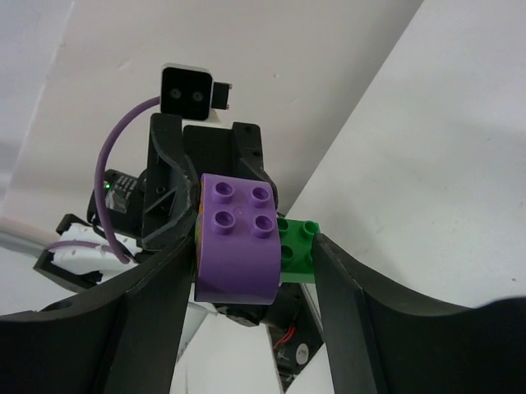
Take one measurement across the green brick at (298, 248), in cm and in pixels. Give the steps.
Actual size ≈ 3.0 cm
Opposite edges: (298, 221), (298, 282)
Apparent size = 282 - 221 = 61 px
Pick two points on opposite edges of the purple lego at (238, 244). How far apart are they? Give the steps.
Actual size ≈ 5.4 cm
Opposite edges: (237, 303), (240, 179)
Apparent size = √((240 - 237)² + (303 - 179)²) = 124 px
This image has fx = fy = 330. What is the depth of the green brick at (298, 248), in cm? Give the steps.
Distance = focal length × actual size / apparent size = 330 × 3.0 / 61 = 16.2 cm
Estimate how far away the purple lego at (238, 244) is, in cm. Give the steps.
Distance = focal length × actual size / apparent size = 330 × 5.4 / 124 = 14.4 cm
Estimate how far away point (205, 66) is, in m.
0.641
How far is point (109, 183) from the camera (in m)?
0.311
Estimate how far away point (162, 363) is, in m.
0.099
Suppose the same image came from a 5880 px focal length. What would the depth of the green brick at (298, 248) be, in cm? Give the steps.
Distance = focal length × actual size / apparent size = 5880 × 3.0 / 61 = 289.2 cm
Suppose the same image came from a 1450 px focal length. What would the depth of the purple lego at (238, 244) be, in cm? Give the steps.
Distance = focal length × actual size / apparent size = 1450 × 5.4 / 124 = 63.1 cm
